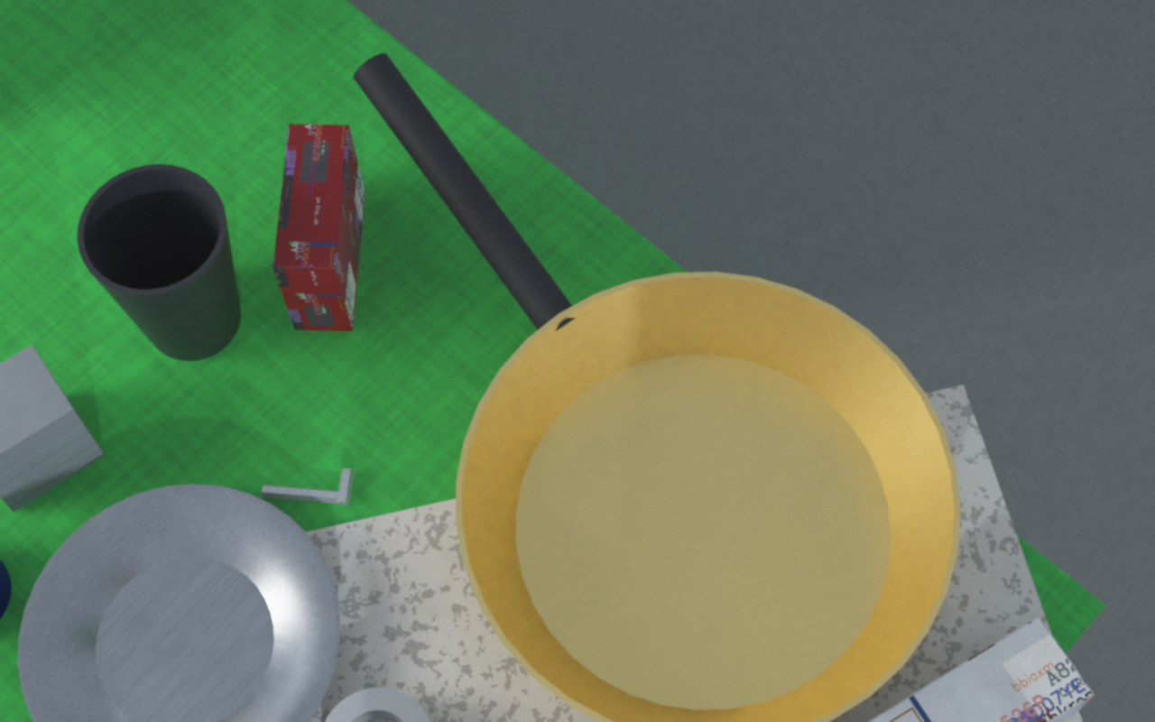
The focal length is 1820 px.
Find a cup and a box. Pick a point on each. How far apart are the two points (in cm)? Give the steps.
Cup: at (161, 249), depth ≈ 93.9 cm
Box: at (319, 227), depth ≈ 90.0 cm
Gap in the image plane ≈ 8.7 cm
Depth gap = 93.9 − 90.0 = 3.9 cm
Distance = √(gap in the image plane² + depth gap²) = √(8.7² + 3.9²) = 9.5 cm
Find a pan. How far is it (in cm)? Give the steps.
Location: (691, 484)
Opposite edges: (489, 621), (686, 272)
Size in pixels = √((686 − 489)² + (621 − 272)²) = 401 px
Physical size ≈ 20.4 cm
Depth = focal length × physical size ÷ size in pixels = 1820 × 20.4 ÷ 401 = 92.6 cm
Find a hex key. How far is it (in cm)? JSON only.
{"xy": [314, 494], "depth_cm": 91.3}
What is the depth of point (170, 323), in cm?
89.5
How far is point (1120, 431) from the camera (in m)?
1.579
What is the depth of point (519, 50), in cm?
174.8
